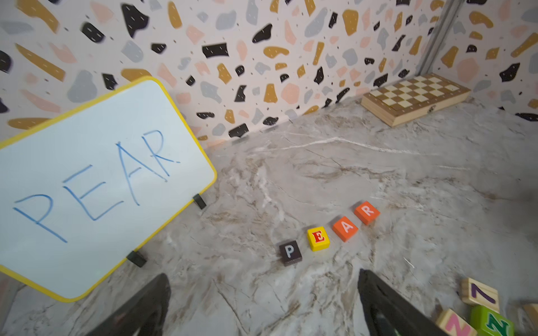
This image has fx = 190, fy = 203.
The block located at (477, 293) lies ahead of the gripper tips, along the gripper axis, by 4 in.
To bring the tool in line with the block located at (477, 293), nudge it right.
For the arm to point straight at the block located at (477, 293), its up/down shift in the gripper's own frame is 6 in down.
